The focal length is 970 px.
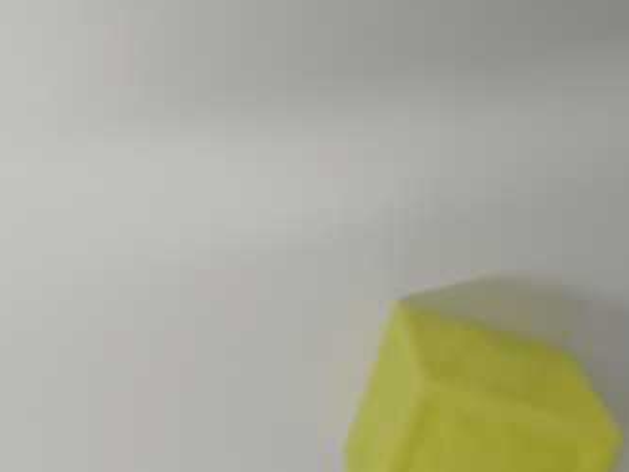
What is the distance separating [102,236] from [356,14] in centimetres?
9.7

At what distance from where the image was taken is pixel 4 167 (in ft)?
0.908

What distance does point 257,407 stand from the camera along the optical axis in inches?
11.81

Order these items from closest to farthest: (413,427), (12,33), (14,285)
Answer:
(413,427) → (12,33) → (14,285)

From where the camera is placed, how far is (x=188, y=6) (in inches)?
10.39

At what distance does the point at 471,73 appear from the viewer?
0.270m

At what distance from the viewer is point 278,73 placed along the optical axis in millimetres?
269

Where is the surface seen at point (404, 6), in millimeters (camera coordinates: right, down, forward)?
(24, -62, 265)

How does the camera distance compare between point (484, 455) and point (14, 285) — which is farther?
point (14, 285)

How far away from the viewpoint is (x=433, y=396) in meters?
0.241

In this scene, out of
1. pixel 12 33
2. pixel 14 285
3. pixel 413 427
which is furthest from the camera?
pixel 14 285

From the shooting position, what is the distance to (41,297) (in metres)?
0.288

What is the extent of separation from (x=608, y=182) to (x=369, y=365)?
0.291 feet

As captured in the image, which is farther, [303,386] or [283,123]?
[303,386]

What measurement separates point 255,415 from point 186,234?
0.204 ft

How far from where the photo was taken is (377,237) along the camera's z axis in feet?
0.931

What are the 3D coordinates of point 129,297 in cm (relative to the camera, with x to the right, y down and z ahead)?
(-5.5, 1.8, 28.9)

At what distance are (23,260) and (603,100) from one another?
0.567ft

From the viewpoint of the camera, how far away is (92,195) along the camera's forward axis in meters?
0.279

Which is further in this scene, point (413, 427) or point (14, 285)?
point (14, 285)

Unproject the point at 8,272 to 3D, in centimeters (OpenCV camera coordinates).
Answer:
(-9.1, 1.1, 28.6)

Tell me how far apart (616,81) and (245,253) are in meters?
0.116

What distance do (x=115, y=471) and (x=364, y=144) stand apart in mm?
130
